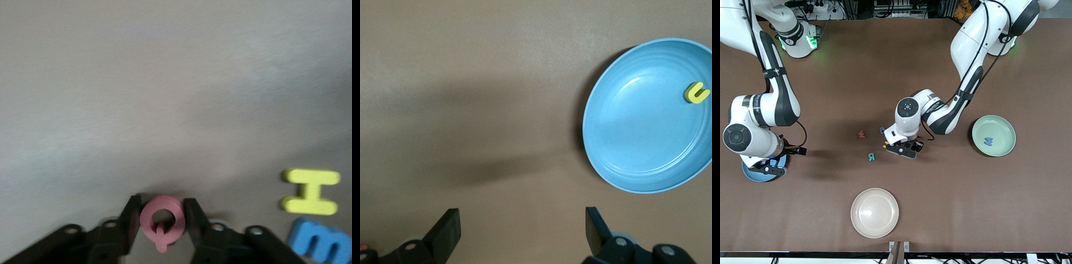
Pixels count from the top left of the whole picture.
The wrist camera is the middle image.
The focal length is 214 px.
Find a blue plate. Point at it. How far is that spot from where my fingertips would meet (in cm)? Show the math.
Where the fingertips would meet: at (522, 210), depth ≈ 16.4 cm
Blue plate: at (645, 132), depth ≈ 28.8 cm
Ahead = object depth - fingertip depth = 28.8 - 16.4 = 12.4 cm
Right of the fingertips ≈ 15.8 cm
Down from the fingertips ≈ -6.0 cm
Total distance = sqrt(ahead^2 + right^2 + down^2) = sqrt(12.4^2 + 15.8^2 + (-6.0)^2) = 21.0 cm
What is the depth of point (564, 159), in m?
0.293
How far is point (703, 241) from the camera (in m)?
0.353
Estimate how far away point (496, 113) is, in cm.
26.7
